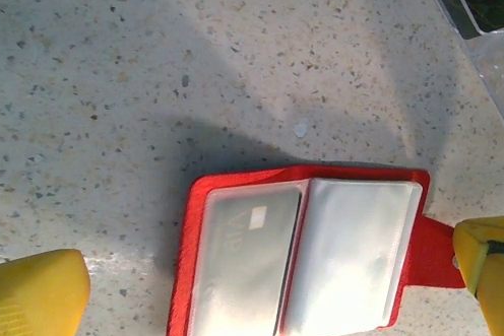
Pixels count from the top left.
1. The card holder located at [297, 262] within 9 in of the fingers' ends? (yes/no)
yes
